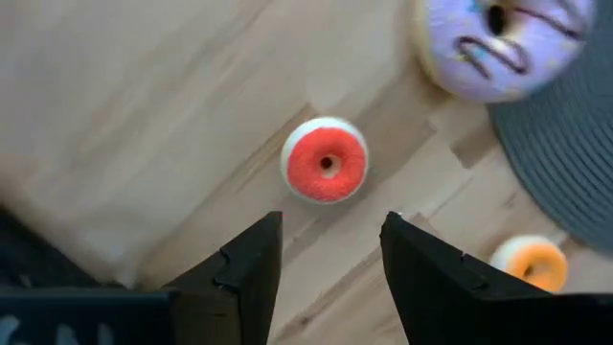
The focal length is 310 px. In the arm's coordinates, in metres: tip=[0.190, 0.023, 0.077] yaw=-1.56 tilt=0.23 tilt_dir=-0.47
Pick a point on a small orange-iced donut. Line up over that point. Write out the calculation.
Small orange-iced donut: pixel (529, 257)
Going straight down, the gripper lands at: (315, 192)
Offset right in the image ≈ 0.139 m
Offset up in the image ≈ -0.049 m
Image right, in the arm's axes = (cos(yaw), sin(yaw)) = (cos(-1.56), sin(-1.56)) = (0.011, -1.000)
Image up, in the arm's axes = (-sin(yaw), cos(yaw)) = (1.000, 0.011)
Move = offset right * image right + offset up * image up = 0.139 * (0.011, -1.000) + (-0.049) * (1.000, 0.011) = (-0.047, -0.140) m
New position = tip + move = (0.190, 0.023) + (-0.047, -0.140) = (0.143, -0.117) m
Distance to move = sqrt((-0.047)^2 + (-0.140)^2) = 0.148 m
Already lined up (within 0.02 m)? 0.148 >= 0.02, so no
